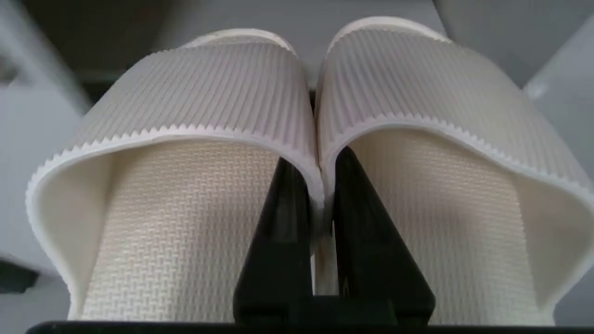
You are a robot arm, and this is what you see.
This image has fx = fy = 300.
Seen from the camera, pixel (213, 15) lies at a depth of 37.5 centimeters.
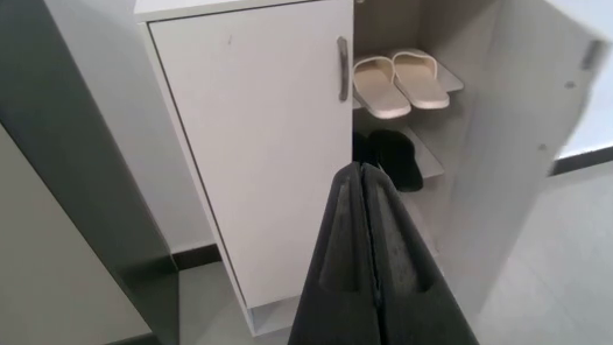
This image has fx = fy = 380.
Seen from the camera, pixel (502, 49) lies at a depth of 57.7 centimeters.
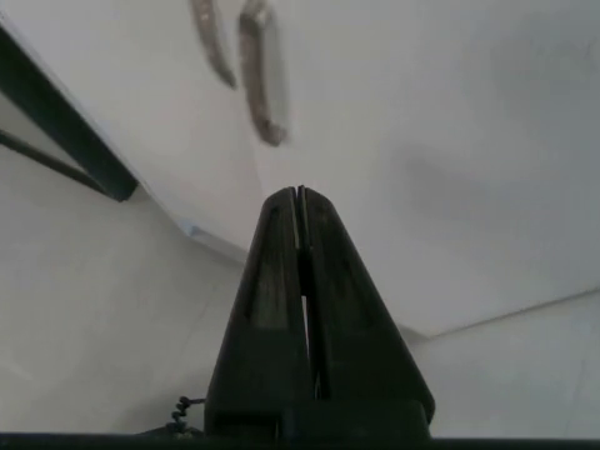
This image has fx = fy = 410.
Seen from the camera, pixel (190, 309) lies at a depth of 84.8 centimeters.
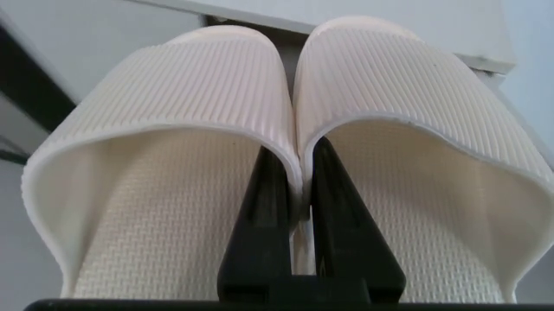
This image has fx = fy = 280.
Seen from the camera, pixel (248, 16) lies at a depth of 33.5 centimeters.
